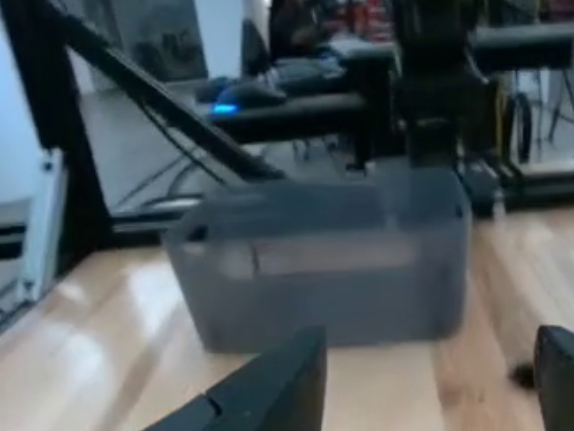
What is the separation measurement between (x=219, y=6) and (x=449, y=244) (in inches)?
168.81

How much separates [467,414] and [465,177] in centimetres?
32.5

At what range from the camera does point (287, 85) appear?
43.70 inches

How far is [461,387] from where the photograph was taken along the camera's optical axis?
0.31 m

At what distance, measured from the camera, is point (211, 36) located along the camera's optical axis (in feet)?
14.35

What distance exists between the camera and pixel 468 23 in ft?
1.58

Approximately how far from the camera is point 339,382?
33.5 cm

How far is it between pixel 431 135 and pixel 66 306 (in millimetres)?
357

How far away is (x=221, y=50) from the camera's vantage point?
4406 mm

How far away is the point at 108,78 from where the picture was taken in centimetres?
57.0

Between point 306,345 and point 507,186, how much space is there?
533 mm

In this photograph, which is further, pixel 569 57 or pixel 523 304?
pixel 569 57

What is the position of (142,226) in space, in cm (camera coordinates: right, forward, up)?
(-14.8, 63.1, -1.3)

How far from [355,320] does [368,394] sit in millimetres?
56

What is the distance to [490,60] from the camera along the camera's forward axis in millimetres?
998

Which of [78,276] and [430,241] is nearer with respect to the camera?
[430,241]

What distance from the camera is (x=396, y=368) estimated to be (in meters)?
0.34

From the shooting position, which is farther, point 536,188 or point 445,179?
point 536,188

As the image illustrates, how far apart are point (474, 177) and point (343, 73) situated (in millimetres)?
563

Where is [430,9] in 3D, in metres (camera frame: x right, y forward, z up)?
(0.116, 0.461, 0.166)

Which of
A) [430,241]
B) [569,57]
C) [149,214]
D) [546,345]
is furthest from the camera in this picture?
[569,57]

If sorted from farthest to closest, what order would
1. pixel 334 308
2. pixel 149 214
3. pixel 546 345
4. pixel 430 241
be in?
pixel 149 214 > pixel 334 308 > pixel 430 241 > pixel 546 345

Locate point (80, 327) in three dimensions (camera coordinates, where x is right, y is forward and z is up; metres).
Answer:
(-0.156, 0.465, -0.087)
